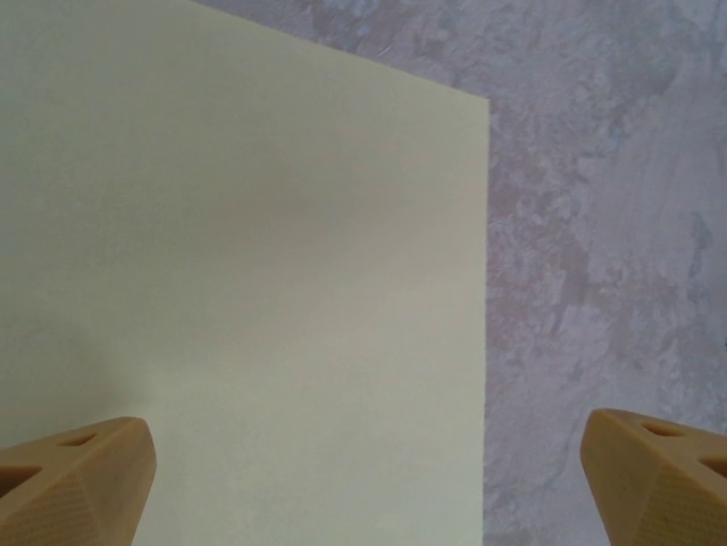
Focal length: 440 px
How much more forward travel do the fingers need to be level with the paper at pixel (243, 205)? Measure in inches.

1.8 in

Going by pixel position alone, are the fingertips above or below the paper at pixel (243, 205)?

below

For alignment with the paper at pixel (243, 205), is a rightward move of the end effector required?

nope

